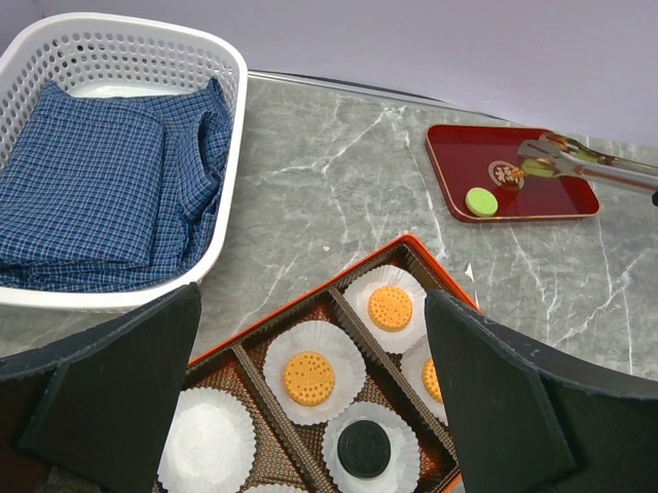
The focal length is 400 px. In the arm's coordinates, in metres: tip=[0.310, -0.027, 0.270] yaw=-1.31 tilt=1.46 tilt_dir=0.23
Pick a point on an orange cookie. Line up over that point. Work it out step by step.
Orange cookie: pixel (309, 372)
Going straight down, the gripper lands at: (265, 413)
Offset right in the picture ~ 0.039 m
Offset up in the picture ~ 0.041 m
Picture right, in the arm's axes = (cos(yaw), sin(yaw)) = (cos(-1.31), sin(-1.31)) = (0.258, -0.966)
Picture up, in the arm's axes = (-sin(yaw), cos(yaw)) = (0.966, 0.258)
Move = offset right * picture right + offset up * picture up = 0.039 * (0.258, -0.966) + 0.041 * (0.966, 0.258) = (0.050, -0.027) m
New position = tip + move = (0.310, -0.027) + (0.050, -0.027) = (0.360, -0.054) m
Length of the move = sqrt(0.050**2 + (-0.027)**2) = 0.057 m
Lined up to begin with (within 0.02 m)? 0.057 >= 0.02, so no
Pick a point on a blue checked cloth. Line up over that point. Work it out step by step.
Blue checked cloth: pixel (142, 179)
Going straight down, the gripper lands at: (265, 413)
Offset right in the picture ~ -0.146 m
Offset up in the picture ~ 0.213 m
Picture right, in the arm's axes = (cos(yaw), sin(yaw)) = (cos(-1.31), sin(-1.31)) = (0.258, -0.966)
Picture up, in the arm's axes = (-sin(yaw), cos(yaw)) = (0.966, 0.258)
Move = offset right * picture right + offset up * picture up = -0.146 * (0.258, -0.966) + 0.213 * (0.966, 0.258) = (0.168, 0.196) m
New position = tip + move = (0.310, -0.027) + (0.168, 0.196) = (0.478, 0.169) m
Length of the move = sqrt(0.168**2 + 0.196**2) = 0.258 m
Lined up to begin with (within 0.02 m)? 0.258 >= 0.02, so no
